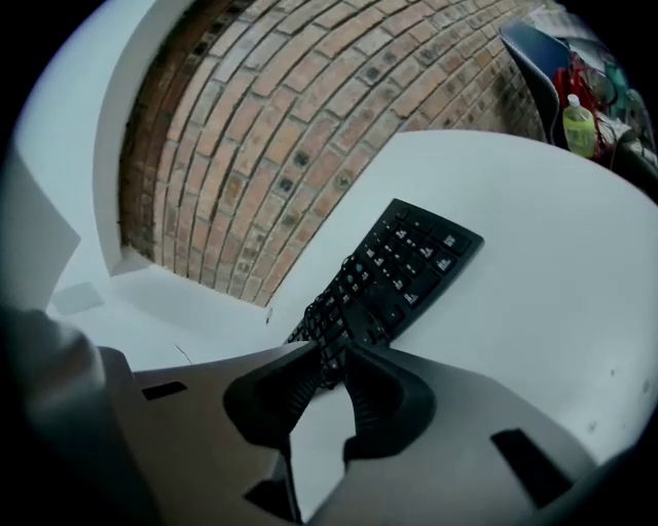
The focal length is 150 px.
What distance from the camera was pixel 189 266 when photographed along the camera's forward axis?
0.433m

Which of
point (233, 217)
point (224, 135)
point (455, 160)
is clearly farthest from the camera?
point (233, 217)

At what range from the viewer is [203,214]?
349 mm

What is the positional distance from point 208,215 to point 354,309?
45.4cm

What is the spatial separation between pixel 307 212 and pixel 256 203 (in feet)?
0.450

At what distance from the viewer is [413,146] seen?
235 millimetres

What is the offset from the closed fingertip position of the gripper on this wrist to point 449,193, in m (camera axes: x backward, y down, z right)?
(-0.042, -0.135, 0.145)

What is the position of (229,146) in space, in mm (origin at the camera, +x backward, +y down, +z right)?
(-271, -271, -237)

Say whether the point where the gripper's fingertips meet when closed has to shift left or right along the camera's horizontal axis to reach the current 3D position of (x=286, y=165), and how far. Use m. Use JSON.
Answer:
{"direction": "left", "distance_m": 0.102}

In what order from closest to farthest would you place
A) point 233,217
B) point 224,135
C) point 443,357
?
point 443,357 → point 224,135 → point 233,217

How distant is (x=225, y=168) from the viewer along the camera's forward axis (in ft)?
0.983

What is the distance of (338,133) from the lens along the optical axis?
0.297 metres

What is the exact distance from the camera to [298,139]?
0.965 ft

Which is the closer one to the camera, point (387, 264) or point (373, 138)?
point (387, 264)

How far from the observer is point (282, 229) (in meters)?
0.421

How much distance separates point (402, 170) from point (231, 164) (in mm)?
375

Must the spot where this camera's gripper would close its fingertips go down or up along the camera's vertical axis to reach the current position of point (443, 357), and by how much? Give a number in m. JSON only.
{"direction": "down", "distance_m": 0.022}

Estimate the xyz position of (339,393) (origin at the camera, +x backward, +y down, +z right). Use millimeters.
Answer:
(-155, 158, 9)

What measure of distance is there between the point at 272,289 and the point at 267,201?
314 millimetres

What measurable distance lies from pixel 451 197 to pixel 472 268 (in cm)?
9.2

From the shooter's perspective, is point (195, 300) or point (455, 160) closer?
point (455, 160)

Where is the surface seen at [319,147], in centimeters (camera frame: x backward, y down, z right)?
(-31.2, -26.9, -3.0)

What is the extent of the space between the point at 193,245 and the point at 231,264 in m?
0.139

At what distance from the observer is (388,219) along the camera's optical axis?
0.569 ft

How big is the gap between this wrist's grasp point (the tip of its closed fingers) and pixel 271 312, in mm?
450

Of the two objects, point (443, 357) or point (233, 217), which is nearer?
point (443, 357)

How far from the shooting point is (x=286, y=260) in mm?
483
